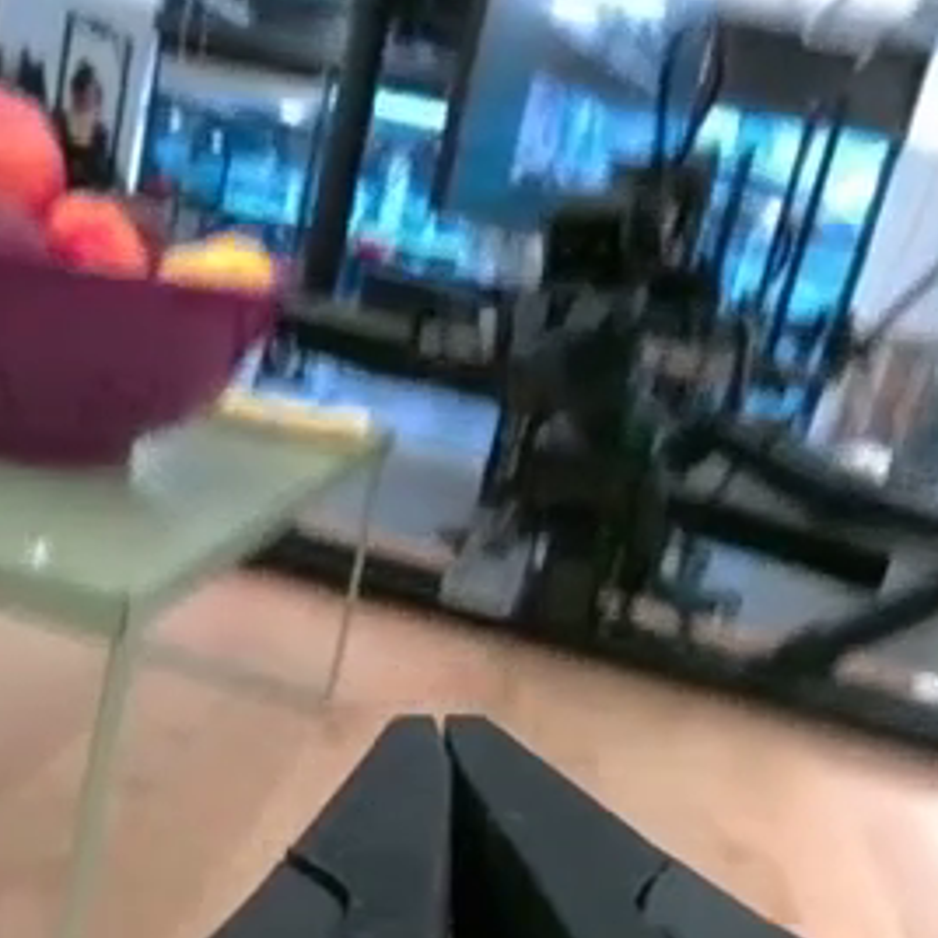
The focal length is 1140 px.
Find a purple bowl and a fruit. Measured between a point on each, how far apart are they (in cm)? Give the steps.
Purple bowl: pixel (64, 358), depth ≈ 33.7 cm
Fruit: pixel (96, 225), depth ≈ 36.3 cm
Offset across the image ≈ 4.7 cm
Depth offset = 36.3 − 33.7 = 2.6 cm
Total distance = √(offset across the image² + depth offset²) = √(4.7² + 2.6²) = 5.4 cm
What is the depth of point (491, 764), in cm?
9.3
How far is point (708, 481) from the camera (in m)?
1.146
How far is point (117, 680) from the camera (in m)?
0.293
